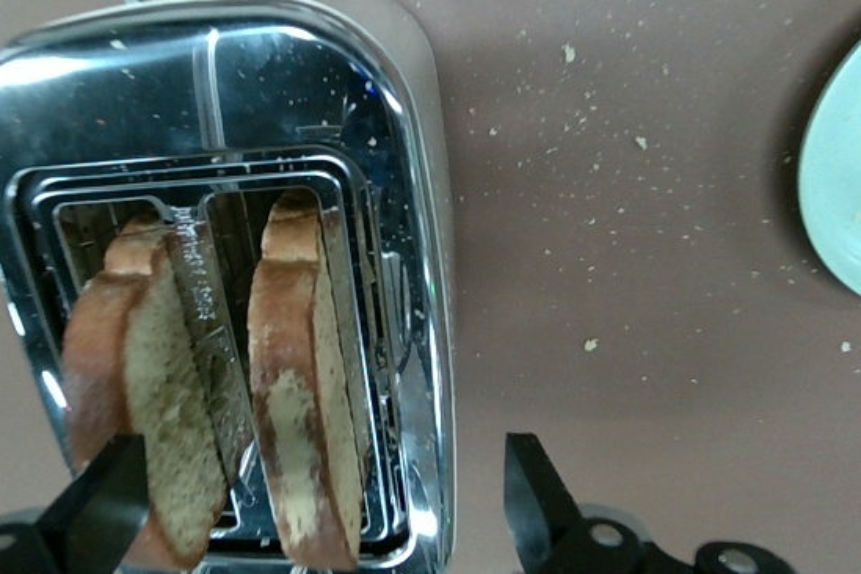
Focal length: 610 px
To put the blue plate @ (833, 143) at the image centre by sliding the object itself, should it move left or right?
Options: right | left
left
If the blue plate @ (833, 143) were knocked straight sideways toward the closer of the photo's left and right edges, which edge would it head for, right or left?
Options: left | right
right
